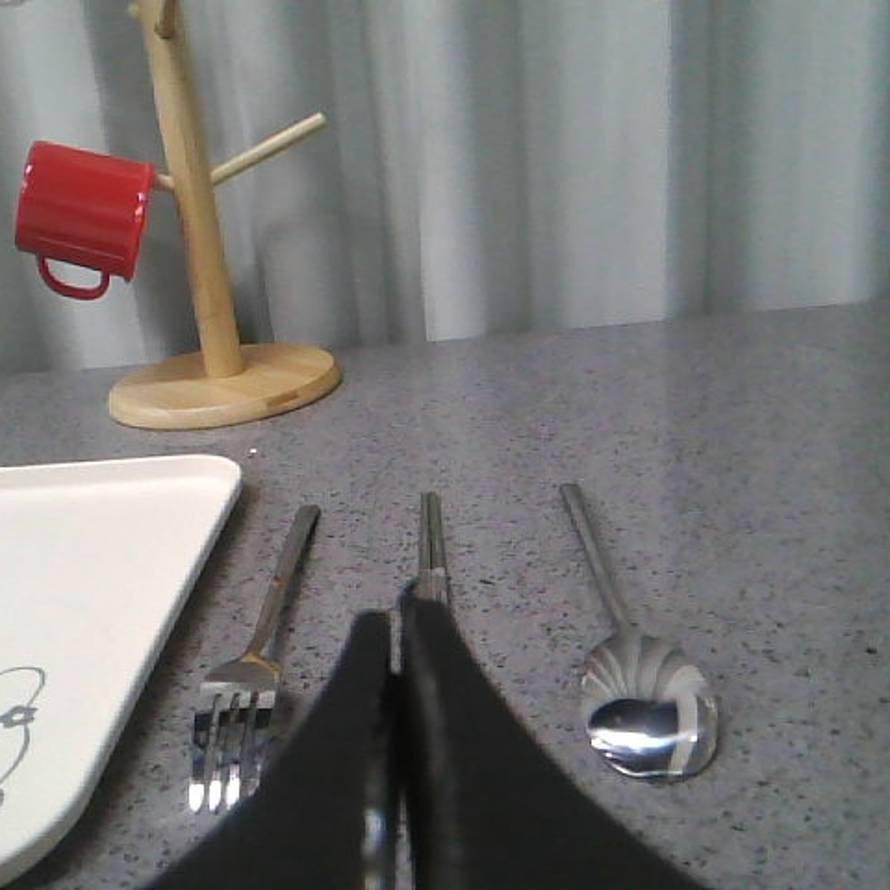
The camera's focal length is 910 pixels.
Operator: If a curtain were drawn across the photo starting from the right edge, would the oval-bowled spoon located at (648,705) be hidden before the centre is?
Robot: Yes.
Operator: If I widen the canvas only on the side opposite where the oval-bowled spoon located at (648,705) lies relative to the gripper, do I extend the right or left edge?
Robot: Left.
